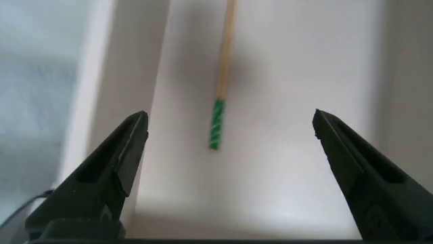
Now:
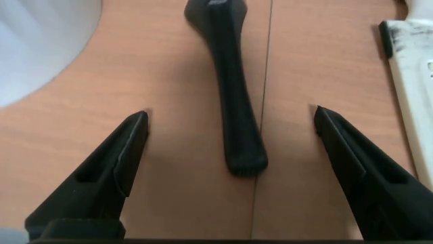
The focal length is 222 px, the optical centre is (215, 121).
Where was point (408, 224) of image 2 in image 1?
on the gripper
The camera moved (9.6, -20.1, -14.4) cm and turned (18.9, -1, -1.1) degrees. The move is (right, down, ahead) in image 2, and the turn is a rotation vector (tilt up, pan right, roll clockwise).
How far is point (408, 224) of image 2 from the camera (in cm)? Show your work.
In image 1: it moves with the camera, so can't triangulate
Estimated depth ≈ 6.6 cm
